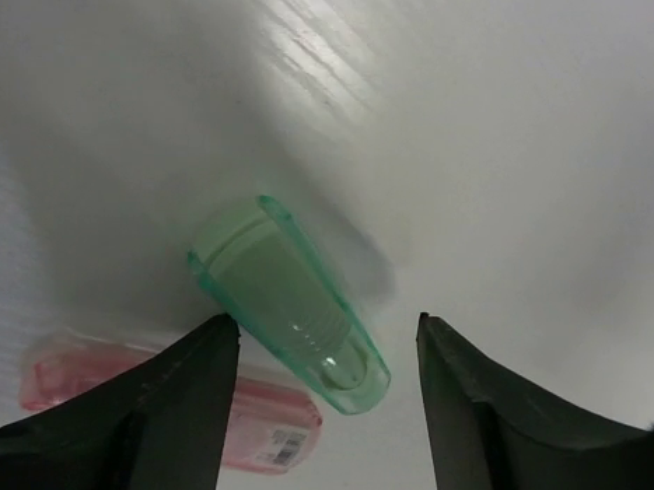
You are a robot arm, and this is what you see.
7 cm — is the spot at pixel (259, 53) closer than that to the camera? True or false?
False
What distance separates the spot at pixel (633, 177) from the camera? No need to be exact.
I'd estimate 17 cm.
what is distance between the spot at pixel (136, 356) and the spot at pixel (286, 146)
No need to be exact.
I'd say 7 cm.
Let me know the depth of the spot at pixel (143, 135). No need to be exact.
It's 12 cm away.
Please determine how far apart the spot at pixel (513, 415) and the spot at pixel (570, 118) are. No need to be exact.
That's roughly 11 cm.
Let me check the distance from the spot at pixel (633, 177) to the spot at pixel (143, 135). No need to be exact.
Looks like 15 cm.
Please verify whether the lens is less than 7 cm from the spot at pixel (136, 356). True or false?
False
